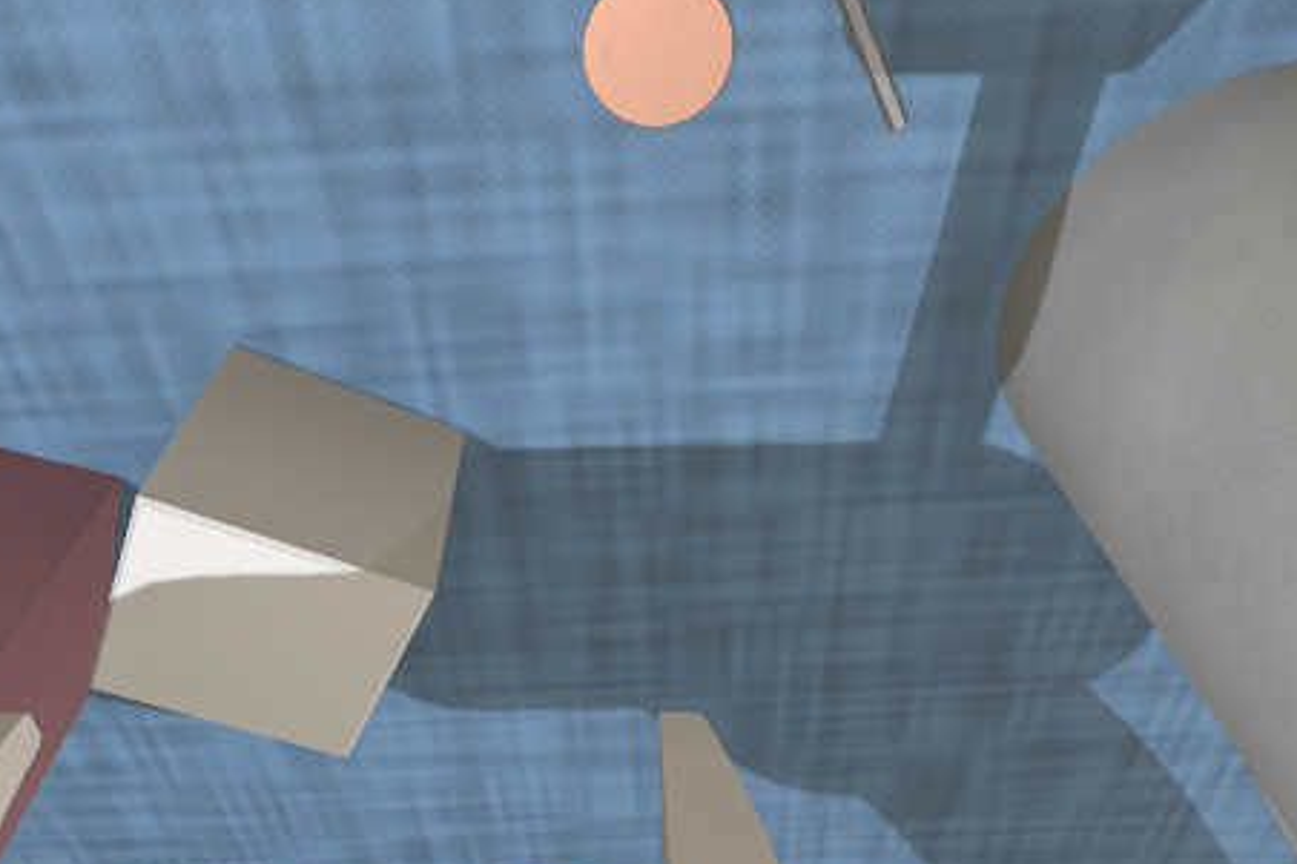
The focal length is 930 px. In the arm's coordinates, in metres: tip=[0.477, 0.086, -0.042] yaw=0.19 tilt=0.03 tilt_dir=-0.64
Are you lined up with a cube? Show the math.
Cube: pixel (279, 555)
Going straight down, the gripper lands at: (375, 603)
Gap right in the image ≈ -0.012 m
Gap up in the image ≈ 0.010 m
Image right, in the arm's axes = (cos(yaw), sin(yaw)) = (cos(0.19), sin(0.19)) = (0.982, 0.189)
Image up, in the arm's axes = (-sin(yaw), cos(yaw)) = (-0.189, 0.982)
Move = gap right * image right + gap up * image up = -0.012 * (0.982, 0.189) + 0.010 * (-0.189, 0.982) = (-0.014, 0.008) m
Goal = tip + move = (0.477, 0.086) + (-0.014, 0.008) = (0.463, 0.094) m
Length of the move = sqrt((-0.014)^2 + 0.008^2) = 0.016 m
Lined up (within 0.02 m)? 0.016 < 0.02, so yes
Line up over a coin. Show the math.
Coin: pixel (658, 47)
Going straight down, the gripper lands at: (375, 603)
Gap right in the image ≈ 0.043 m
Gap up in the image ≈ 0.068 m
Image right, in the arm's axes = (cos(yaw), sin(yaw)) = (cos(0.19), sin(0.19)) = (0.982, 0.189)
Image up, in the arm's axes = (-sin(yaw), cos(yaw)) = (-0.189, 0.982)
Move = gap right * image right + gap up * image up = 0.043 * (0.982, 0.189) + 0.068 * (-0.189, 0.982) = (0.029, 0.075) m
Goal = tip + move = (0.477, 0.086) + (0.029, 0.075) = (0.506, 0.161) m
Length of the move = sqrt(0.029^2 + 0.075^2) = 0.080 m
Lined up before the move (within 0.02 m)? 0.080 >= 0.02, so no
